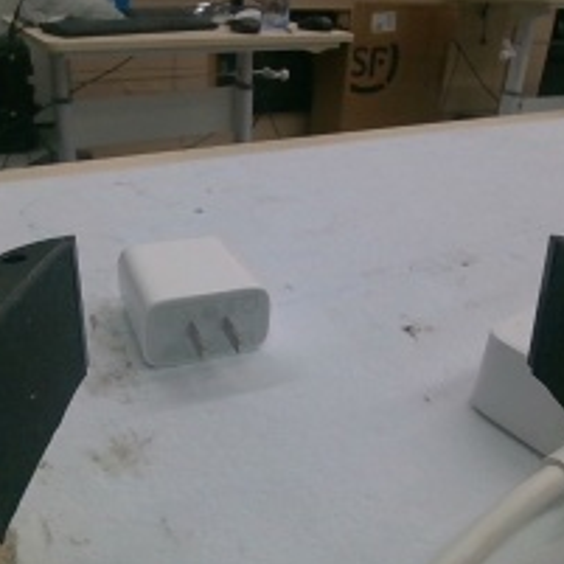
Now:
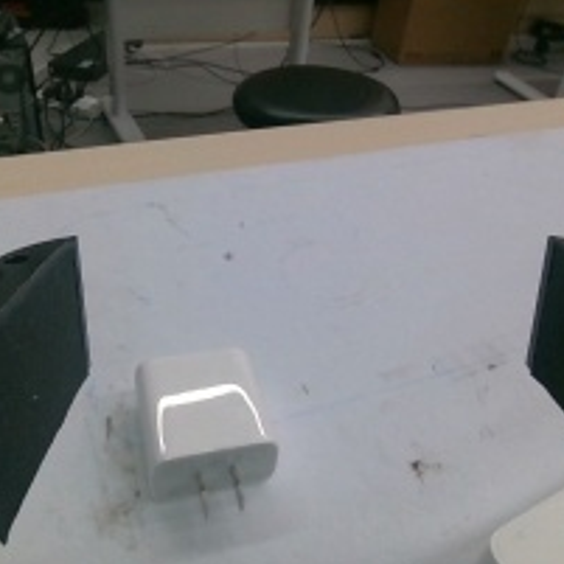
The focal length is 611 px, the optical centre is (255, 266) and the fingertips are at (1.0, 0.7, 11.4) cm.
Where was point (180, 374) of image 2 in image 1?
[164, 257]
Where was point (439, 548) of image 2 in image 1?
[443, 381]
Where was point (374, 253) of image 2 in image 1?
[340, 202]
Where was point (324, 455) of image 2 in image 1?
[316, 329]
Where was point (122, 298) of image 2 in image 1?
[98, 241]
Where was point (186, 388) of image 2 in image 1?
[171, 264]
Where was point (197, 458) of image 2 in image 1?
[188, 304]
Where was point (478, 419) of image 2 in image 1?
[460, 297]
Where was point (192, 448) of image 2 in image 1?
[181, 293]
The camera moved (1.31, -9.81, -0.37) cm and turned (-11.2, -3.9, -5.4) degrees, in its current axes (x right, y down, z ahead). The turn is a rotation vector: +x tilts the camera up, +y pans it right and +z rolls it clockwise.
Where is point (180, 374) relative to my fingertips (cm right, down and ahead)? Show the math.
Match in image 1: (164, 257)
Lens distortion: small
Without the rotation = (164, 257) rotated by (11.2, 3.9, 5.4) degrees = (212, 130)
Parallax in y = 130 - 374 = -244 px
Pixels from centre = 130 - 266 = -136 px
Depth = (focal length · move down - pixels from centre · move ahead) / parallax = (611 · (-9.81) - (-136) · (-0.37)) / (-244) = (-5993.91 - 50.32) / (-244) = -6044.23 / (-244) = 24.8 cm
Right of the camera = (x - centre x) · depth / focal length = (180 - 255) · 24.8 / 611 = -3.0 cm
Down from the camera = (y - centre y) · depth / focal length = (374 - 266) · 24.8 / 611 = 4.4 cm
From the fingertips = (right, down, depth) - fingertips = (-3.0, 4.4, 24.8) - (1.0, 0.7, 11.4) = (-4.0, 3.7, 13.4) cm
Between the fingers? no
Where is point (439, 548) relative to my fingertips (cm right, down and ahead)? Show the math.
Match in image 1: (443, 381)
Lens distortion: small
Without the rotation = (443, 381) rotated by (11.2, 3.9, 5.4) degrees = (479, 281)
Parallax in y = 281 - 548 = -267 px
Pixels from centre = 281 - 266 = 15 px
Depth = (focal length · move down - pixels from centre · move ahead) / parallax = (611 · (-9.81) - 15 · (-0.37)) / (-267) = (-5993.91 - (-5.55)) / (-267) = -5988.36 / (-267) = 22.4 cm
Right of the camera = (x - centre x) · depth / focal length = (439 - 255) · 22.4 / 611 = 6.7 cm
Down from the camera = (y - centre y) · depth / focal length = (548 - 266) · 22.4 / 611 = 10.3 cm
From the fingertips = (right, down, depth) - fingertips = (6.7, 10.3, 22.4) - (1.0, 0.7, 11.4) = (5.7, 9.6, 11.0) cm
Between the fingers? no
